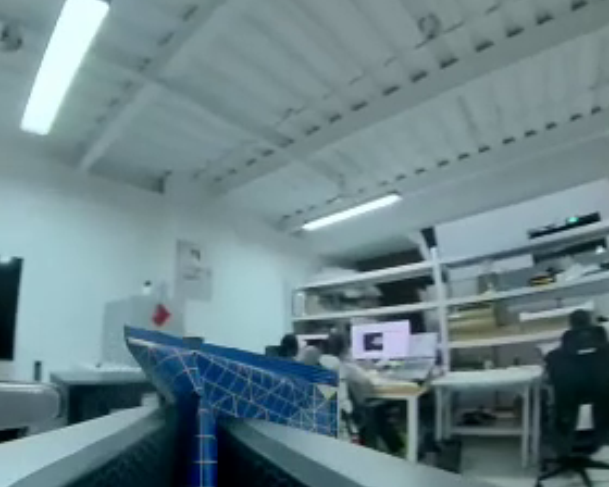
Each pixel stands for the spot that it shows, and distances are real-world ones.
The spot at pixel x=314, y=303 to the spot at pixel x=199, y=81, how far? Best guess: 15.3 feet.
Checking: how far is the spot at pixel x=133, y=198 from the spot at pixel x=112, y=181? 1.3 feet or so.
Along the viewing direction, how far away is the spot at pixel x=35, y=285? About 8.9 feet from the camera.
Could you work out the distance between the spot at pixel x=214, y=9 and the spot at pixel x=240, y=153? Best guess: 8.4 feet.
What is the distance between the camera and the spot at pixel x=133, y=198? 13.7 feet from the camera.
